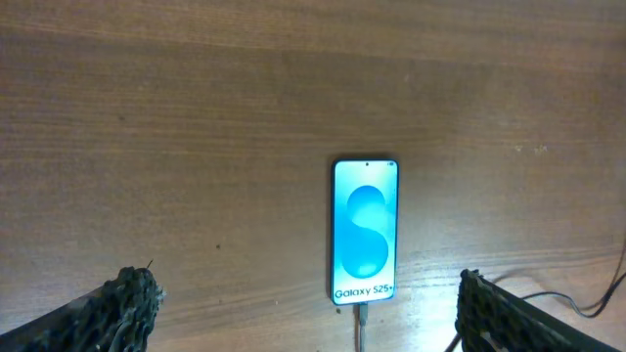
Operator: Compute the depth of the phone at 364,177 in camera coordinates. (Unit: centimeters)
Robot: 33.6 cm
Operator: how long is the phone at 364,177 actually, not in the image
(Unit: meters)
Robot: 0.156 m
